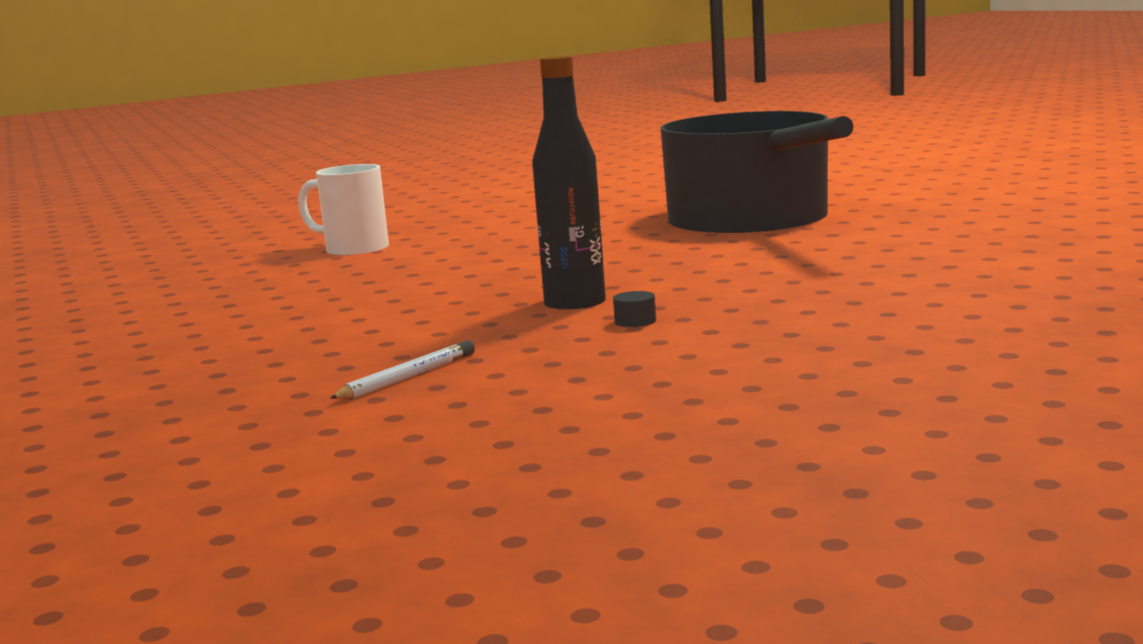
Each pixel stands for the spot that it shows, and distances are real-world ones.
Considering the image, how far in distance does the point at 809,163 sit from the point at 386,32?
3.073 meters

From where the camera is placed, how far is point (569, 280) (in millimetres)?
1196

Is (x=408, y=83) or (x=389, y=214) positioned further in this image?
(x=408, y=83)

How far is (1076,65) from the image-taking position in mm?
2953

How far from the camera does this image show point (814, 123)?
4.361 ft

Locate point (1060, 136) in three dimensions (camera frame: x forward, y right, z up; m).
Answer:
(1.979, 0.757, 0.288)

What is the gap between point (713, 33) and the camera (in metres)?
2.757

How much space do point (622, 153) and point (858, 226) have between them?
2.497ft

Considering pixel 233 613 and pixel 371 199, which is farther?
pixel 371 199

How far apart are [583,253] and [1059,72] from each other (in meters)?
2.036

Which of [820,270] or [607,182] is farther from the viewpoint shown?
[607,182]

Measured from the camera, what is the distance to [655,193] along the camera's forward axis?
176.6 centimetres

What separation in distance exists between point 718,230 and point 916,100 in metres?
1.241

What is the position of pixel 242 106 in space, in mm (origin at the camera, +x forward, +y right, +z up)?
(3587, -923, 604)

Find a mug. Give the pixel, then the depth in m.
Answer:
(349, 208), 1.508 m

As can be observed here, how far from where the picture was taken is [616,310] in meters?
1.134

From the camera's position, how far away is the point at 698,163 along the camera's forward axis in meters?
1.472

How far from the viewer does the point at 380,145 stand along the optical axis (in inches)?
99.02

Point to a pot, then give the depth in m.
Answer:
[749, 170], 1.451 m
